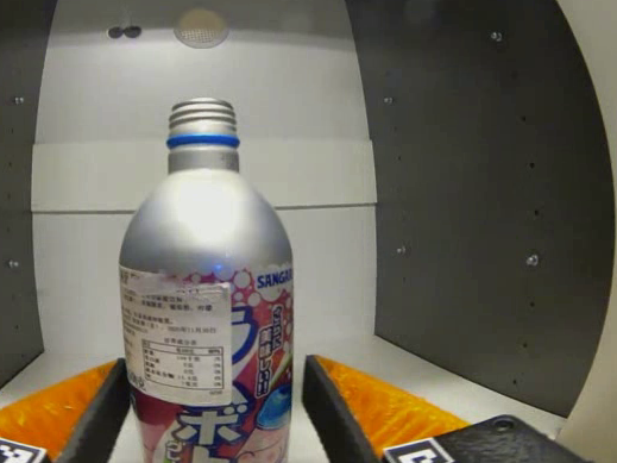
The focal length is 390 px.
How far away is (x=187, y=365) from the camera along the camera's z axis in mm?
102

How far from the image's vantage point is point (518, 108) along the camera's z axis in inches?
7.52

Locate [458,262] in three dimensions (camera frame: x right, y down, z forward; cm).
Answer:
(11.2, 2.8, 26.8)

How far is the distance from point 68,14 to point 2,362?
1.295 feet

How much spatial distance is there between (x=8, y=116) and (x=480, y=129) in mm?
355

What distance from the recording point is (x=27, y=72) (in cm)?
24.3

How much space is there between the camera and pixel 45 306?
285 mm

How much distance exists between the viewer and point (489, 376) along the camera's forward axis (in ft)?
0.75

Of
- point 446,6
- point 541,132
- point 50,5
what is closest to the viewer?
point 541,132

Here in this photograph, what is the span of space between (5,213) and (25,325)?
114mm

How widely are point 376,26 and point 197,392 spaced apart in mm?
379

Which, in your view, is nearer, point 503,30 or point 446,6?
point 503,30

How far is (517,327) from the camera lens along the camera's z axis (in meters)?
0.21

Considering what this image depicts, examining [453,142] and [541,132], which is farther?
[453,142]

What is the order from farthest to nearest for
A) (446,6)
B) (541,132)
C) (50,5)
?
1. (50,5)
2. (446,6)
3. (541,132)

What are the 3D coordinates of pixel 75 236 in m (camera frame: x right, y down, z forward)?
(-0.200, 0.009, 0.285)

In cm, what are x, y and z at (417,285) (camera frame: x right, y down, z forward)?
(9.7, 5.4, 32.2)

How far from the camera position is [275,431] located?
119mm

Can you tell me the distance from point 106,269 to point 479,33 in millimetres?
360

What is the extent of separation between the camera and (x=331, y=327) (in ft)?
1.24

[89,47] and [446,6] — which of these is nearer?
[446,6]

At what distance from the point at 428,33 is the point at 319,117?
14.8 cm

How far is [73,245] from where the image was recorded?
28.6 centimetres
